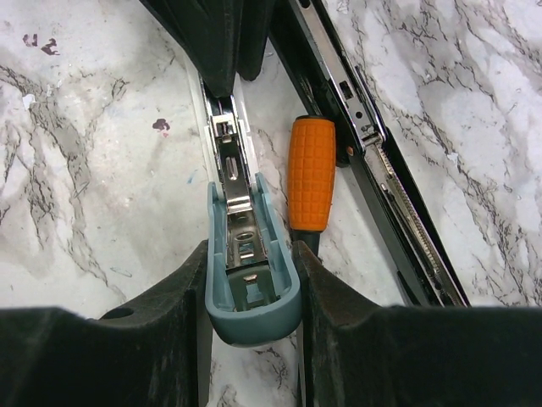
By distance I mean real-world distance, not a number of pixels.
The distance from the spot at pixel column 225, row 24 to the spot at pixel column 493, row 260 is 214 millimeters.
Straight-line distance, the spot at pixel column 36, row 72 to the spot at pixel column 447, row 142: 258 millimeters.
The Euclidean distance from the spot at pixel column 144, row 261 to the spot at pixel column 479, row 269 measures 211 millimeters.
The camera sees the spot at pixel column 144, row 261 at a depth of 192 millimeters.
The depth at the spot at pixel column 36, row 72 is 193 millimeters.
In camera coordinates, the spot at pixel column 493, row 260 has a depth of 216 millimeters.
